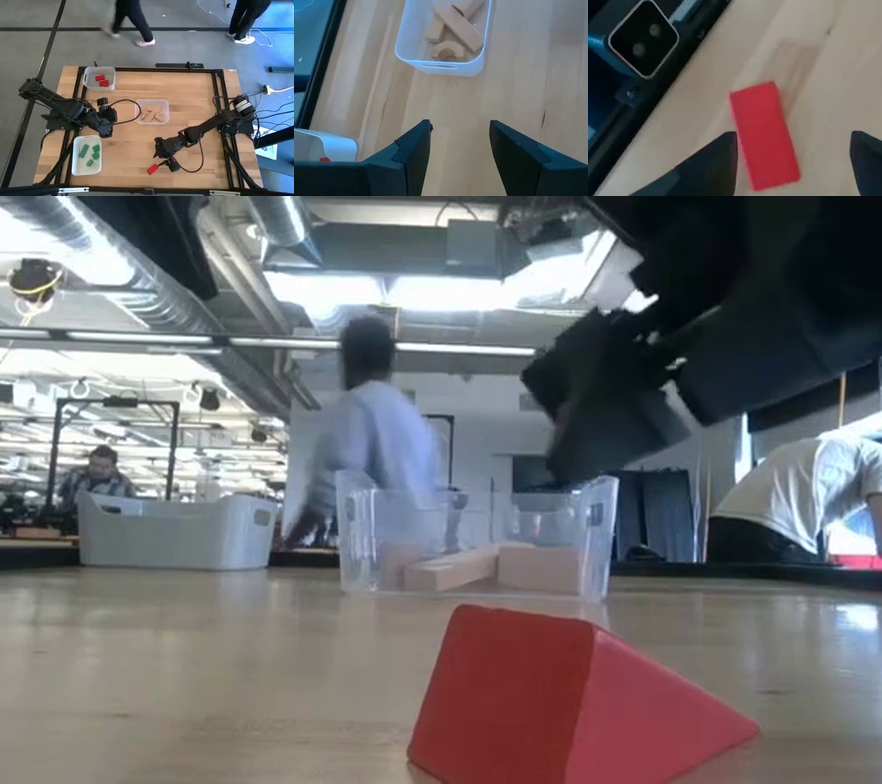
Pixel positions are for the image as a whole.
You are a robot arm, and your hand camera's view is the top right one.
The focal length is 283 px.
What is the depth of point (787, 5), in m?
0.230
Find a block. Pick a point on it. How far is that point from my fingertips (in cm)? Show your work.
Where the fingertips would meet: pixel (800, 145), depth ≈ 10.9 cm
Block: pixel (766, 147), depth ≈ 16.2 cm
Forward = object depth - fingertip depth = 16.2 - 10.9 = 5.3 cm
Right of the fingertips ≈ -1.5 cm
Down from the fingertips ≈ 1.0 cm
Straight-line distance = sqrt(forward^2 + right^2 + down^2) = sqrt(5.3^2 + (-1.5)^2 + 1.0^2) = 5.6 cm
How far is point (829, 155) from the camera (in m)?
0.164
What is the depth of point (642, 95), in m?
0.199
